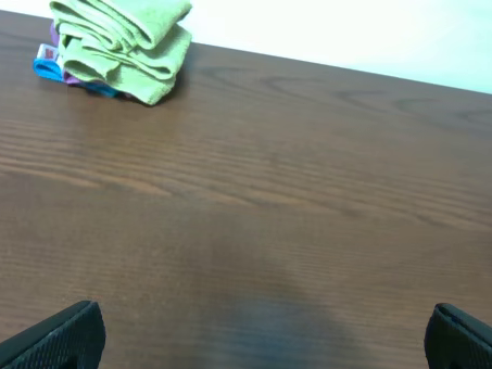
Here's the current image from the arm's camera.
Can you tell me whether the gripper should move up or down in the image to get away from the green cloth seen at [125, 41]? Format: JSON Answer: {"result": "down"}
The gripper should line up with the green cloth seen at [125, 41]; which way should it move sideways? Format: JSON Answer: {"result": "left"}
